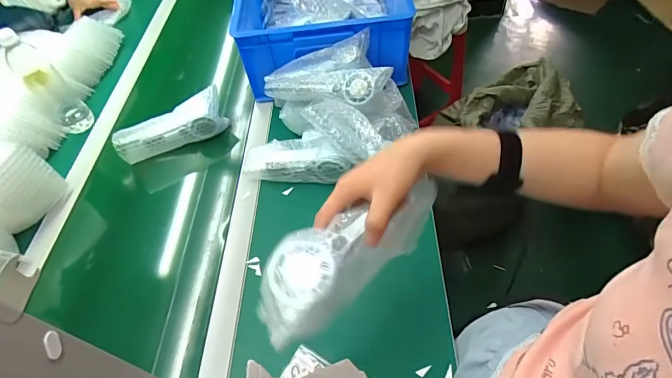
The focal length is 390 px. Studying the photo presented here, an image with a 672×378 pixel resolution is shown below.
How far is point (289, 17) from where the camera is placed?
924 millimetres

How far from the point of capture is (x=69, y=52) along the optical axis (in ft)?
2.69

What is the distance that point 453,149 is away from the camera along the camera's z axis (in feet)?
1.21

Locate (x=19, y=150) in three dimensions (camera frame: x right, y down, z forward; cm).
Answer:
(-52.1, -6.4, 64.7)

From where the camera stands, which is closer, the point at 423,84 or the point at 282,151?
the point at 282,151

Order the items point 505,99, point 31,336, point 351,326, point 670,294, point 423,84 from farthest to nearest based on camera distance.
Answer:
point 423,84 → point 505,99 → point 351,326 → point 31,336 → point 670,294

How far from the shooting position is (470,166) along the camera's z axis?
1.221 feet

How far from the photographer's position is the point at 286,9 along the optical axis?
0.95m

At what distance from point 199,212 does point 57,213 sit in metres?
0.26

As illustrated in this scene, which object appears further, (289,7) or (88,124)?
(289,7)

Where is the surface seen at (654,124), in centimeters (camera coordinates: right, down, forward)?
(21.4, -4.3, 26.4)

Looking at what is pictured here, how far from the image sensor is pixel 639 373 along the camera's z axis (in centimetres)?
19.9

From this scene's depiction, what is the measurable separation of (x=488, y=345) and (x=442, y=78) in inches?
55.23

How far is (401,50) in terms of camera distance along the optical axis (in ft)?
2.53

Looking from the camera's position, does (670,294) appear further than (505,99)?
No

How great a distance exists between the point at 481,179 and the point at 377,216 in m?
0.12

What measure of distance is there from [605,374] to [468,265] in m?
1.20

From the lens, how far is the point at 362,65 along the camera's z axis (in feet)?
2.30

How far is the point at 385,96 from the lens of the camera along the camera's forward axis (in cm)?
71.9

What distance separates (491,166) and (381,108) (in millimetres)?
364

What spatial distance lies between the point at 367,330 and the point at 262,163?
1.093ft

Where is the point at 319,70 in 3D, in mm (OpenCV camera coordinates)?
(-29, -211, 700)

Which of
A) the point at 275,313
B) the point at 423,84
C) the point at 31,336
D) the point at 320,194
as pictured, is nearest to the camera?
the point at 31,336
